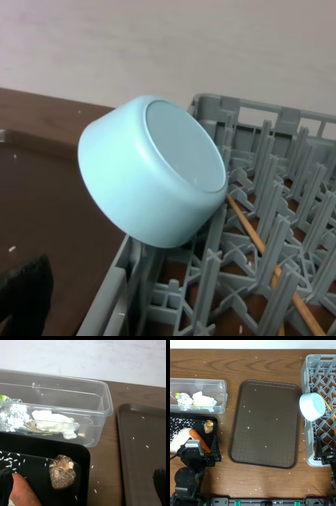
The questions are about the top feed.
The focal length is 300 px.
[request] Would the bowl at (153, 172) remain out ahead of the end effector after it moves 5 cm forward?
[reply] yes
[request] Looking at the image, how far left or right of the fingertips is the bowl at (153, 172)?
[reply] The lateral offset of the bowl at (153, 172) from the gripper fingertips is 3.1 cm to the left.
